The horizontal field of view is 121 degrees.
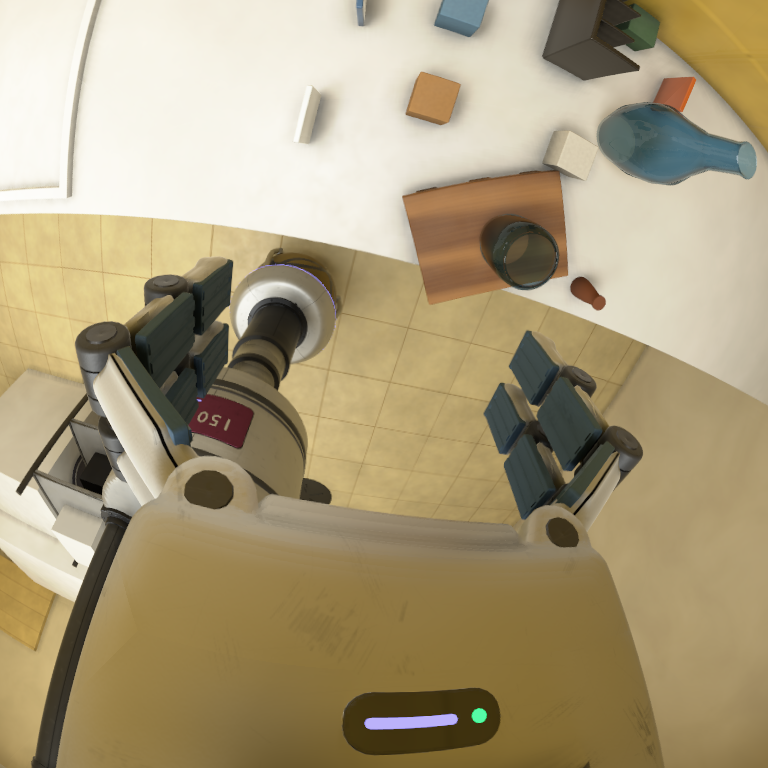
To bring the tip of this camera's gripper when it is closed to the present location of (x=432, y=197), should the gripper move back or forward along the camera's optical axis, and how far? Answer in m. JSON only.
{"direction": "forward", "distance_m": 0.273}

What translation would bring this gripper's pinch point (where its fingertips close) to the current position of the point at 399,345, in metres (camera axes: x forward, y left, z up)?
(1.484, -0.074, 0.156)

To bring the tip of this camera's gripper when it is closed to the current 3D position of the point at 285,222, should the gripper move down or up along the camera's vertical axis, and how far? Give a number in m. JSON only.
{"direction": "up", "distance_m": 0.209}

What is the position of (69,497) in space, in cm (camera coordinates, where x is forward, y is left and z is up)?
(102.7, 126.0, -45.5)

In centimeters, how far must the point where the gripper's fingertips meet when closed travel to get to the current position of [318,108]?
41.2

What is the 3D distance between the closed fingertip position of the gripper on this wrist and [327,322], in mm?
1018

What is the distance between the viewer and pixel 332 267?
140.8 centimetres

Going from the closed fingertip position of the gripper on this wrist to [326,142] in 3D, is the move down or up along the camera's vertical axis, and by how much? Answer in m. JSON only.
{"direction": "up", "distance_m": 0.298}

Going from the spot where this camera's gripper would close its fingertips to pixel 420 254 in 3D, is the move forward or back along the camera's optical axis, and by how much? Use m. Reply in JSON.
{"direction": "forward", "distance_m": 0.319}

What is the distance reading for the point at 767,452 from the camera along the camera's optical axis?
33.08 inches

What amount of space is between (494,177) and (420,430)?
5.303 feet

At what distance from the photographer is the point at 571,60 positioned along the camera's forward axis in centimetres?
28.4

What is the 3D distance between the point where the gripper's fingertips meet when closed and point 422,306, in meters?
1.419

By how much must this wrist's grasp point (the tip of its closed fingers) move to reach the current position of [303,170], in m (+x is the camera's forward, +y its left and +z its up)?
(0.273, 0.103, 0.268)

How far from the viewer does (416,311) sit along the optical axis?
153.5 cm

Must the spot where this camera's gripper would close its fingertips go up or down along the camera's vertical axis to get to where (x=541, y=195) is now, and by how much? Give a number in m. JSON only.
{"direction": "up", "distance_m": 0.237}

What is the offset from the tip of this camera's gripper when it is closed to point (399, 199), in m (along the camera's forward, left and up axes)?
(0.302, -0.025, 0.233)

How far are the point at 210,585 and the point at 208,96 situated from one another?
0.555 m

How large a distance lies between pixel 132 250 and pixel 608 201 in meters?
1.723

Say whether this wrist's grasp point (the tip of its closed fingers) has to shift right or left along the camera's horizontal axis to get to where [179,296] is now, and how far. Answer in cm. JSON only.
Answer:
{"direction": "left", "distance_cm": 5.5}
